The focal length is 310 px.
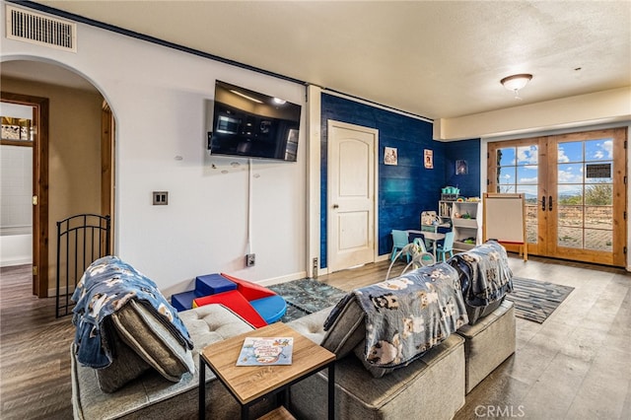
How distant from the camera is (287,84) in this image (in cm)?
391

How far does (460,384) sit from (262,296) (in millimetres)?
1858

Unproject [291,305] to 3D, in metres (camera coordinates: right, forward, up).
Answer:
(-0.25, 3.20, -0.97)

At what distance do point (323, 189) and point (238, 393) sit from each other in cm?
350

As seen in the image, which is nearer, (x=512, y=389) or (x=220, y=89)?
(x=512, y=389)

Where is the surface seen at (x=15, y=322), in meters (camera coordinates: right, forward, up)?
(-2.68, 2.81, -1.01)

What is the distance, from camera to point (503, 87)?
4.22 m

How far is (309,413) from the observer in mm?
1340

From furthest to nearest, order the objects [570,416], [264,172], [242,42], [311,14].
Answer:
[264,172] → [242,42] → [311,14] → [570,416]

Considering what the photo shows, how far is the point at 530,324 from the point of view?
2781mm

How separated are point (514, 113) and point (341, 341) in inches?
215

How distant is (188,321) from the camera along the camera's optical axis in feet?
6.05

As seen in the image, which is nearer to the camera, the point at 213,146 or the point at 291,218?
the point at 213,146

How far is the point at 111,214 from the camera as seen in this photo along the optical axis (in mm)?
3193

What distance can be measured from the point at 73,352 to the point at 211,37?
266 centimetres

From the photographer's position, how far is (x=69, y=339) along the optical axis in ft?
8.25

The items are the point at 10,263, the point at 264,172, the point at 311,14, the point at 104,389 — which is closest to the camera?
the point at 104,389

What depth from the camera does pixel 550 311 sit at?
121 inches

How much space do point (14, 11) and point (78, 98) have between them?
1.48 m

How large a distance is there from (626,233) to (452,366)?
5034 millimetres

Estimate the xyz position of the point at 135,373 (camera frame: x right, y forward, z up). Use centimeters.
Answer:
(-69, 122, -63)

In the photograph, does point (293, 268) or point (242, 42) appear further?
point (293, 268)

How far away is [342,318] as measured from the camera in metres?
1.28
